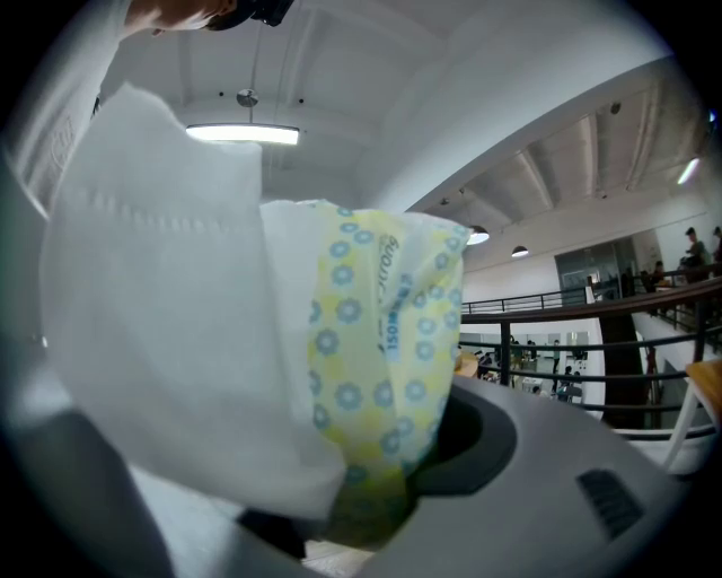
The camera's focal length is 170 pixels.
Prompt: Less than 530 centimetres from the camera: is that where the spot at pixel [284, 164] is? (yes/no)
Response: yes

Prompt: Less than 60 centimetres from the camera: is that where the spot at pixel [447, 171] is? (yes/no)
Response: no

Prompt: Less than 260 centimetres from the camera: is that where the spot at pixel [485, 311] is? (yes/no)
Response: no

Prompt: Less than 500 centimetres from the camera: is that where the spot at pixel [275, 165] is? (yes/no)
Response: yes

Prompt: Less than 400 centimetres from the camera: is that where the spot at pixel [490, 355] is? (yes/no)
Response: no

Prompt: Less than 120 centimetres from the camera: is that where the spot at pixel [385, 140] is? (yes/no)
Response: no

